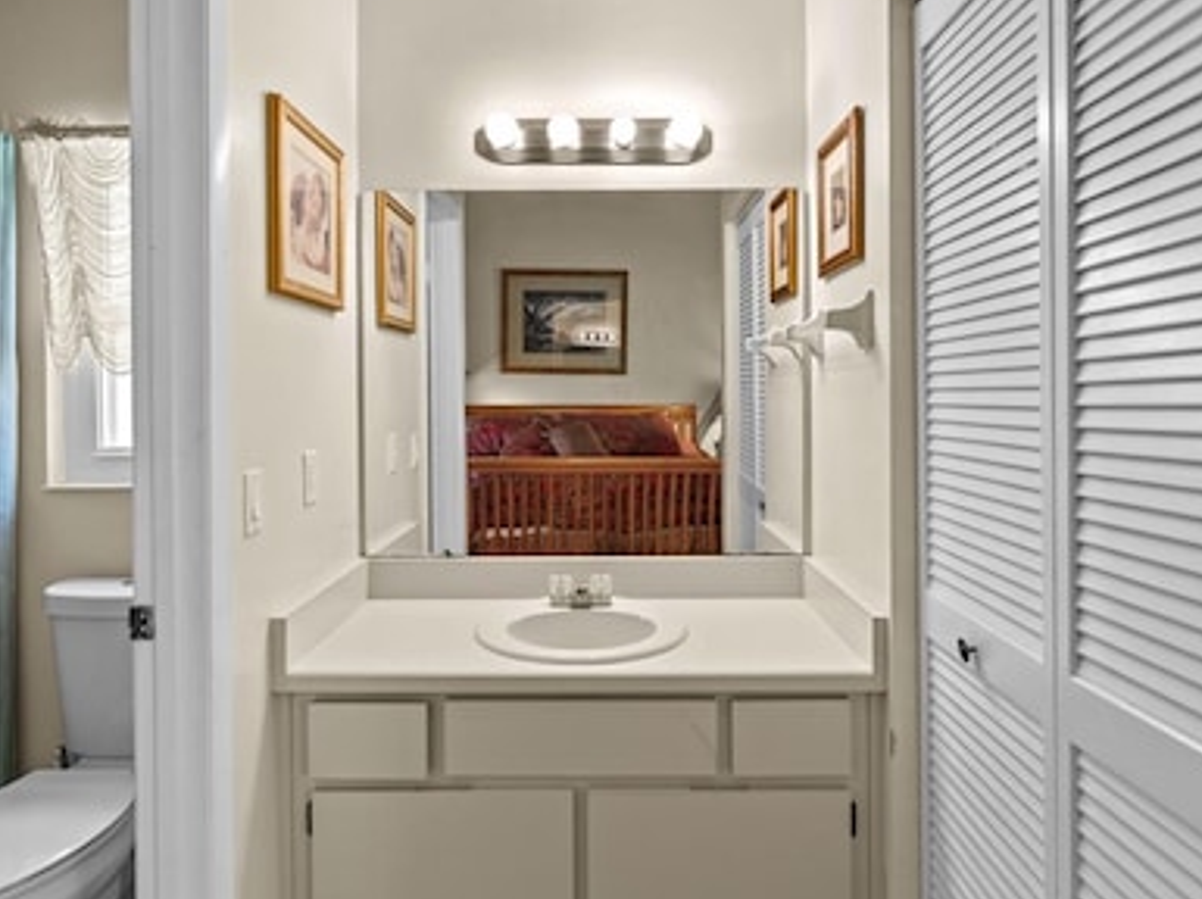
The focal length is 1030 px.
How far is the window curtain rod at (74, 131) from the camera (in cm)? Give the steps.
Endpoints: (19, 128), (130, 133)
Real size ~ 27.8 cm
Size in the image = sqrt((130 - 19)**2 + (133 - 128)**2) = 111 px
Distance from the camera = focal length * real size / size in the image = 1030 * 27.8 / 111 = 258.0 cm
